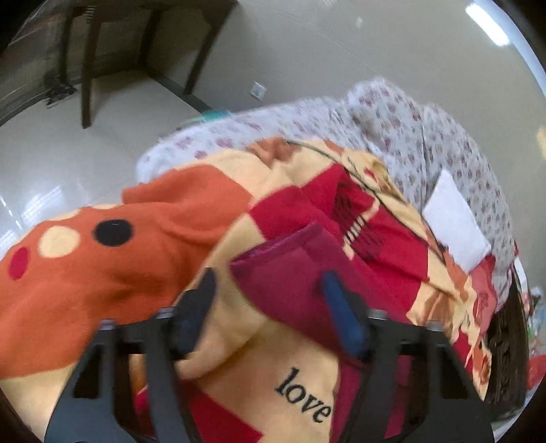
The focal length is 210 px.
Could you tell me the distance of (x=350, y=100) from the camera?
60.8 centimetres

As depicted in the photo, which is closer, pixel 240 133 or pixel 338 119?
pixel 240 133

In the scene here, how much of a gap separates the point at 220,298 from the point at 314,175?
176 mm

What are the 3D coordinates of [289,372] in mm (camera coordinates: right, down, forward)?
(13, 101, 115)

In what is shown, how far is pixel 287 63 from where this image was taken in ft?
2.81

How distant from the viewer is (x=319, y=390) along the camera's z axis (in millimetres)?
111

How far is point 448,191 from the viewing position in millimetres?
512

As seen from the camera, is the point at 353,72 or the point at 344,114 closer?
the point at 344,114

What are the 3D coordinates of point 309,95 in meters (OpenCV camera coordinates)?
(0.199, -0.646, 0.912)

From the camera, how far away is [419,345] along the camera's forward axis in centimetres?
5.6

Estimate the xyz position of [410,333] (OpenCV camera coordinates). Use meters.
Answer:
(0.057, 0.045, 0.062)

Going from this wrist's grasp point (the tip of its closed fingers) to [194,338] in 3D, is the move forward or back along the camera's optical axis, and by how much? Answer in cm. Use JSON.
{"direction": "back", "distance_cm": 5.8}

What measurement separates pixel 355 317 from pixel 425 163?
739 millimetres

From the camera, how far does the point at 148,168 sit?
244 millimetres

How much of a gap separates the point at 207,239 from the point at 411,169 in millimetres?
698

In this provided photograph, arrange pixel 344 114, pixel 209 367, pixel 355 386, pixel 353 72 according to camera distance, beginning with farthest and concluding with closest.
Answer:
1. pixel 353 72
2. pixel 344 114
3. pixel 355 386
4. pixel 209 367

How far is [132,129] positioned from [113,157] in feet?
0.80

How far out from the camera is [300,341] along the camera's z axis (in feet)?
0.43

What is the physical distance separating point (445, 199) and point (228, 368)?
754mm

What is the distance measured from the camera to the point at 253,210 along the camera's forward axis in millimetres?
141

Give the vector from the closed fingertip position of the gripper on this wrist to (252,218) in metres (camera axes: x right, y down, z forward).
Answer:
(-0.012, -0.038, 0.008)

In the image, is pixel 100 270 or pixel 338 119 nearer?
pixel 100 270

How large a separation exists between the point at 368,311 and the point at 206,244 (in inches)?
4.38

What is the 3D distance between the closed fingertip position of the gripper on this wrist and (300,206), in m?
0.06

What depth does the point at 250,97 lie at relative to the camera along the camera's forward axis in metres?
1.07

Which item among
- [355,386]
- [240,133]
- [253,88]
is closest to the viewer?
[355,386]

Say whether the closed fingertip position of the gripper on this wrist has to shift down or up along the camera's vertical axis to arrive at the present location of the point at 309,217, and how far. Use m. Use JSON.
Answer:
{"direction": "up", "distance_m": 0.038}
